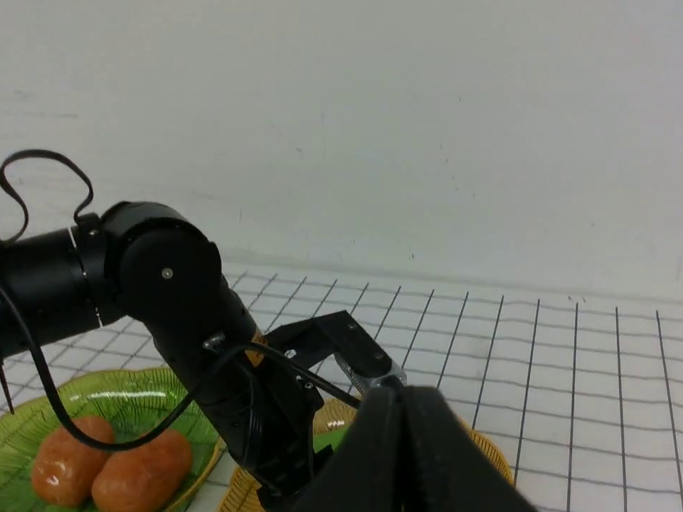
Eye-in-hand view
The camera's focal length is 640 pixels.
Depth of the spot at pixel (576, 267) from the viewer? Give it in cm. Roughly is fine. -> 82 centimeters
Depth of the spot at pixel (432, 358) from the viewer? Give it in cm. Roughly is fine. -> 76 centimeters
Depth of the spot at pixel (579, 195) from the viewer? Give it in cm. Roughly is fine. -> 77 centimeters
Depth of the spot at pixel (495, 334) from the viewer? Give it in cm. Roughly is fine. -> 78 centimeters
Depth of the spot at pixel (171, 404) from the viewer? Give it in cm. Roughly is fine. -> 71 centimeters
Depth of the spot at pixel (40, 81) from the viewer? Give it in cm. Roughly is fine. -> 92 centimeters
